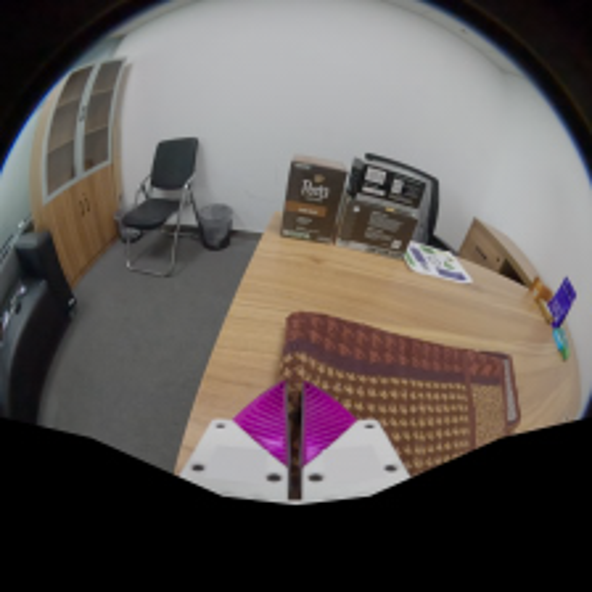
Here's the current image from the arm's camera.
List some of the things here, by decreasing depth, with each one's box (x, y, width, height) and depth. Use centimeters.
- black mesh trash bin: [198, 204, 35, 47]; 143.8 cm
- black office chair: [122, 137, 76, 141]; 122.2 cm
- black office chair: [365, 153, 90, 101]; 97.5 cm
- brown coffee box: [336, 198, 82, 61]; 39.4 cm
- brown coffee box: [283, 156, 63, 87]; 35.1 cm
- brown patterned cloth: [280, 312, 241, 164]; 19.3 cm

